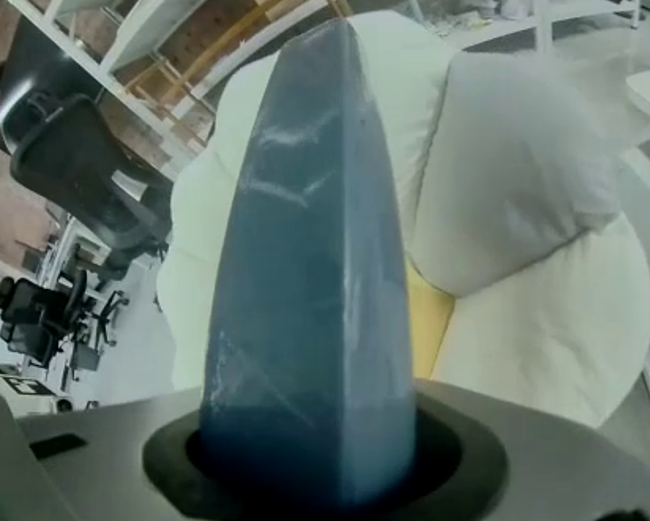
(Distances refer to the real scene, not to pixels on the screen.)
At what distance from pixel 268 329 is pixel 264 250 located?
22 millimetres

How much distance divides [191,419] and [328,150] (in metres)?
0.10

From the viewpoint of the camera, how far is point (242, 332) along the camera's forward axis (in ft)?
0.20

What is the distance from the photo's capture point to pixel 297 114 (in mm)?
80

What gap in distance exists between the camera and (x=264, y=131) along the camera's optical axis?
8.1cm

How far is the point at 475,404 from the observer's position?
67 mm

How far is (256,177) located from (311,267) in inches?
1.46

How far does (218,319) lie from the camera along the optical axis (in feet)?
0.21

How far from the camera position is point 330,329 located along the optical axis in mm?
58

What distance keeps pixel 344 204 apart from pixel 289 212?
16 millimetres

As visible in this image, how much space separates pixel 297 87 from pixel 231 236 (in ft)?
0.23

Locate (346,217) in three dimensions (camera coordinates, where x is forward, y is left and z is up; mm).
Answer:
(65, -6, 12)

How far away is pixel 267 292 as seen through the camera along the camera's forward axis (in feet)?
0.21

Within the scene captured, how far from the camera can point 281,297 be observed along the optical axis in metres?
0.06

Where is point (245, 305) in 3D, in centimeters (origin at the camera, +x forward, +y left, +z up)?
(6.4, 2.2, -1.2)

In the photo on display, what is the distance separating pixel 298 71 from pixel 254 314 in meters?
0.10

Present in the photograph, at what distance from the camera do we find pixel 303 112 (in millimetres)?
80

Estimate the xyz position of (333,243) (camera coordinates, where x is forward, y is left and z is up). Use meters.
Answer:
(0.063, -0.002, 0.004)

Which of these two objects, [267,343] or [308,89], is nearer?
[267,343]

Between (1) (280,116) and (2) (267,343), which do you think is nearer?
(2) (267,343)
